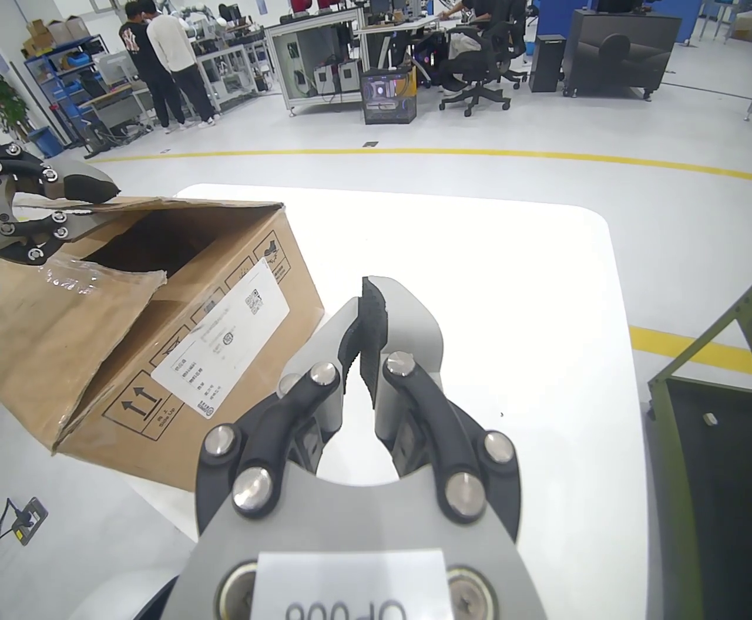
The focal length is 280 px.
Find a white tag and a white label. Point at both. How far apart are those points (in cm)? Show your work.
White tag: pixel (390, 584), depth ≈ 4.4 cm
White label: pixel (204, 367), depth ≈ 21.6 cm
Offset in the image plane ≈ 12.9 cm
Depth offset = 21.6 - 4.4 = 17.2 cm
Total distance = √(offset in the image plane² + depth offset²) = √(12.9² + 17.2²) = 21.5 cm
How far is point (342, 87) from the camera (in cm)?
296.2
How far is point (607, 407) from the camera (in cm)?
25.0
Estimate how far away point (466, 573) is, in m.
0.046
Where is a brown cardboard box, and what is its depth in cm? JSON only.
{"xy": [87, 330], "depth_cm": 16.6}
